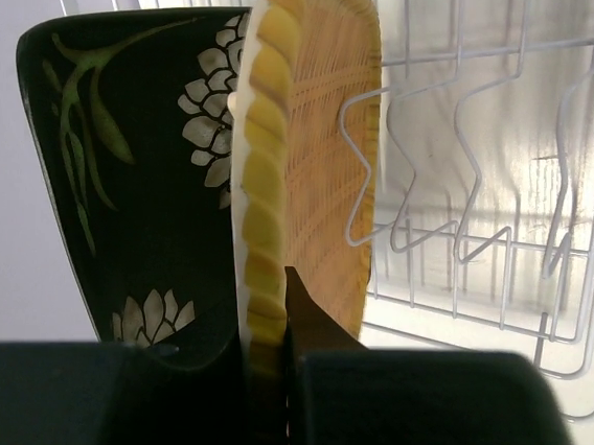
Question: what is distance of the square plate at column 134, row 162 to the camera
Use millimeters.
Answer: About 166 mm

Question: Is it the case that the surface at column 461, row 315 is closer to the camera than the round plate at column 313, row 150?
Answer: No

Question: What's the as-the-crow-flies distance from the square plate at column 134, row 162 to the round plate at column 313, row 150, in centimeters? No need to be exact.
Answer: About 8 cm

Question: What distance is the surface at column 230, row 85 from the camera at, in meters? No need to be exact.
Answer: About 0.19 m

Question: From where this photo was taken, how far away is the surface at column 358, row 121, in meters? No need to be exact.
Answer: About 0.24 m

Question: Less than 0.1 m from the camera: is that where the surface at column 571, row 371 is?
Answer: No

